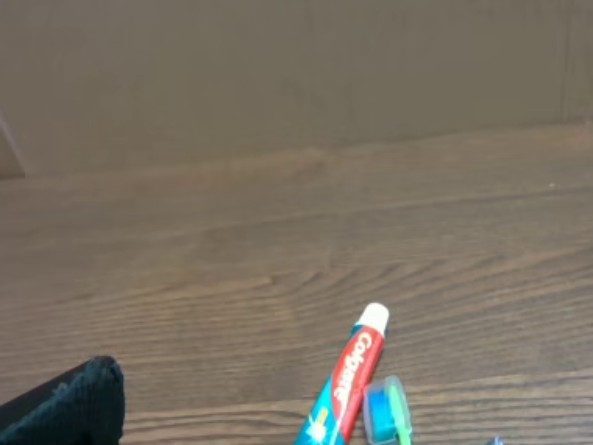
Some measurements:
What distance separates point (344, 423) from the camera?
26.8 cm
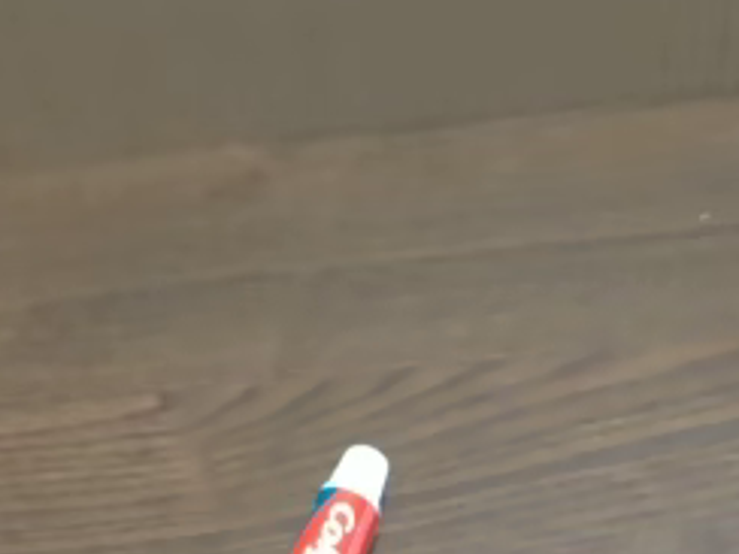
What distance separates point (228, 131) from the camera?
60.5 cm
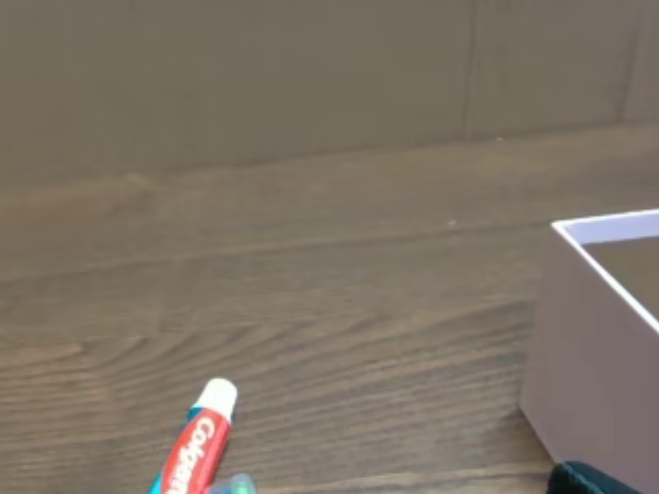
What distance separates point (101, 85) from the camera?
54.6 cm
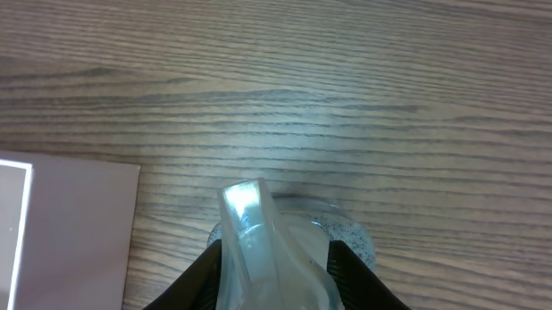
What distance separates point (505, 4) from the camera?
23.7 cm
